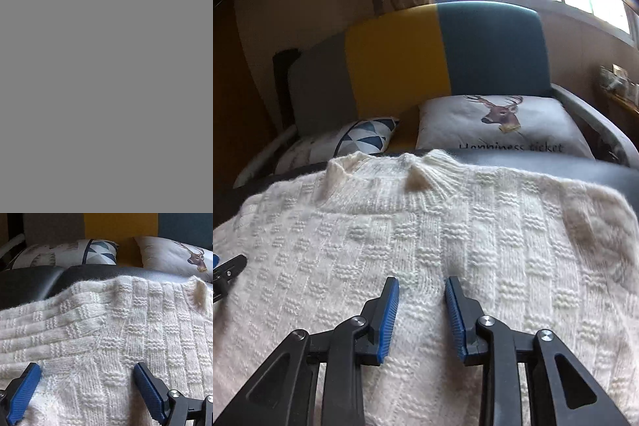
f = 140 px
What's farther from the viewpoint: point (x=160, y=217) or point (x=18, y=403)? Point (x=160, y=217)
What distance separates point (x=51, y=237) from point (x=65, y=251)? About 28.2 centimetres
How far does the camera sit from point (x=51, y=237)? About 66.7 centimetres
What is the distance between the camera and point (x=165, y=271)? About 49.5 centimetres
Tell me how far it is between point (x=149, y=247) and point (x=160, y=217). About 22.7 centimetres
